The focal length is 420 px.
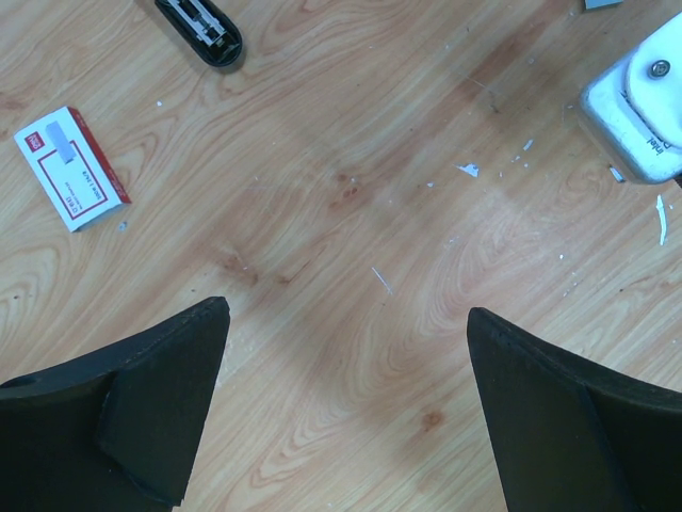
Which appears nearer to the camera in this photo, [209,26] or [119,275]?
[209,26]

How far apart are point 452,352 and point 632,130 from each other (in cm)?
19.0

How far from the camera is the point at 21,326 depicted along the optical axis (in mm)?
278

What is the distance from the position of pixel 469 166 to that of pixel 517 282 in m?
0.085

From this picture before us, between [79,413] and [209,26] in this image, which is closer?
[79,413]

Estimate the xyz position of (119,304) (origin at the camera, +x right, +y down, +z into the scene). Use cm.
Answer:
(-15.3, 3.0, 27.8)

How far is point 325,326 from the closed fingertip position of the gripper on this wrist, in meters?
0.137

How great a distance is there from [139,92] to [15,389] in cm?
25.3

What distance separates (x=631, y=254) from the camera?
0.283m

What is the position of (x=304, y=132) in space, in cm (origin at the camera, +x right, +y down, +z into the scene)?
(-2.8, -8.3, 27.2)

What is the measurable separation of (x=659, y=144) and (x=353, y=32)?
7.98 inches

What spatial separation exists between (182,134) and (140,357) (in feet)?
0.708

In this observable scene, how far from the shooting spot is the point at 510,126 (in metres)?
0.275

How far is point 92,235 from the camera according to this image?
0.274 meters

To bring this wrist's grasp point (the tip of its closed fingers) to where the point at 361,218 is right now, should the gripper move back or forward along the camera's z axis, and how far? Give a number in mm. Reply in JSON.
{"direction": "forward", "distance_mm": 128}

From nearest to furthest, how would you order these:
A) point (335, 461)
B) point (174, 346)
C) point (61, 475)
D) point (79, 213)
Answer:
point (61, 475)
point (174, 346)
point (79, 213)
point (335, 461)

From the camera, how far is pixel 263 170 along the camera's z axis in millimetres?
274

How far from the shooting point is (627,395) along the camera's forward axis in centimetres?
7.2

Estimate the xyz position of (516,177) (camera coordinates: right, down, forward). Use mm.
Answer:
(113, -55, 278)

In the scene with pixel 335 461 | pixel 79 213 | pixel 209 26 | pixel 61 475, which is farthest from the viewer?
pixel 335 461

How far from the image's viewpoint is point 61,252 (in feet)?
0.901

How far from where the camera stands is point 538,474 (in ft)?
0.304

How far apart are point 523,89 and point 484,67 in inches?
1.18

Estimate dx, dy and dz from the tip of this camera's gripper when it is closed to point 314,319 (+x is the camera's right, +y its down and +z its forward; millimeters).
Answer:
(-21, 22, 133)

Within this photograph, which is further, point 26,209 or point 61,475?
point 26,209

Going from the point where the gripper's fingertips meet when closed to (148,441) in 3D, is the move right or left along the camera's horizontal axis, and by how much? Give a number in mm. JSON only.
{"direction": "left", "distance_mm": 44}

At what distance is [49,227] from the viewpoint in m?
0.273
